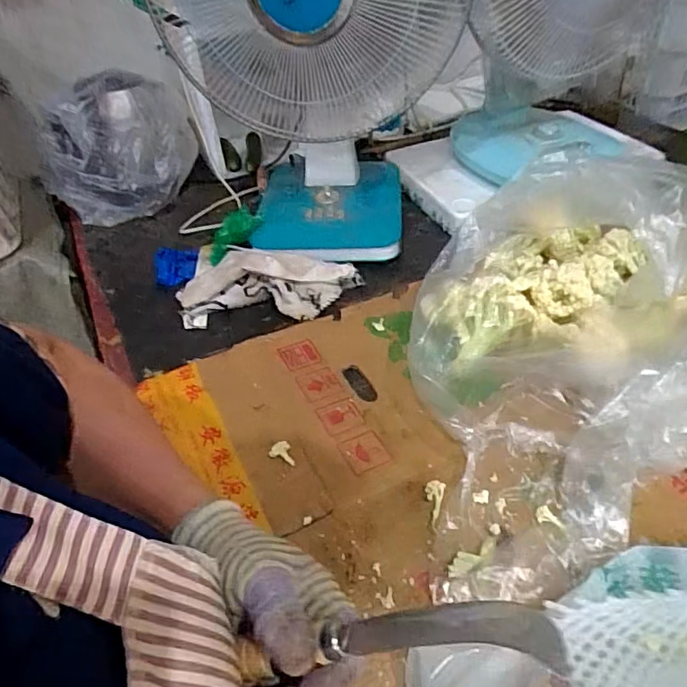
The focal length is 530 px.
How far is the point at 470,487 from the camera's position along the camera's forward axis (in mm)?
534

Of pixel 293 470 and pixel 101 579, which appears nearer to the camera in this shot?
pixel 101 579

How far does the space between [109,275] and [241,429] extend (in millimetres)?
486

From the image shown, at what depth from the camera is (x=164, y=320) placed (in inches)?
32.10

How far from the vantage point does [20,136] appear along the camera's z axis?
112.3 cm

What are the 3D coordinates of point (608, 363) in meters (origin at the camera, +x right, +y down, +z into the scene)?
(0.276, 0.021, 0.551)

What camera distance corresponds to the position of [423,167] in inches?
40.88

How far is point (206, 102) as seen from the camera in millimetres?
1062

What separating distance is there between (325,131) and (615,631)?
2.426ft

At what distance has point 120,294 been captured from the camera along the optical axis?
89.5 cm

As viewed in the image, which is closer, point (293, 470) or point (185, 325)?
point (293, 470)

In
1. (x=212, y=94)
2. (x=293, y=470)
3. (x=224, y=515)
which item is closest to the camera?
(x=224, y=515)

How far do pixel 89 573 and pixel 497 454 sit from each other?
0.43 m

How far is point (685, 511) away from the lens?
0.51 meters

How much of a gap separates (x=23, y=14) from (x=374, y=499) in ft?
3.78

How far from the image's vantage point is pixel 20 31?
1.05 m

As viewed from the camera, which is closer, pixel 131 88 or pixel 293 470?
pixel 293 470

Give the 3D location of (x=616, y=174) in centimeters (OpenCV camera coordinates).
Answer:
(31.3, -19.4, 60.8)

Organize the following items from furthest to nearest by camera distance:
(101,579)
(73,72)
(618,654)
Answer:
1. (73,72)
2. (618,654)
3. (101,579)

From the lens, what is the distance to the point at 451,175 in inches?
39.26

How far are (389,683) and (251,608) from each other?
0.719 ft

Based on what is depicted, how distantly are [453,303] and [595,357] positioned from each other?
0.571 feet

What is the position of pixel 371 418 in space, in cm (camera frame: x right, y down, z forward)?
(3.3, 8.8, 62.0)
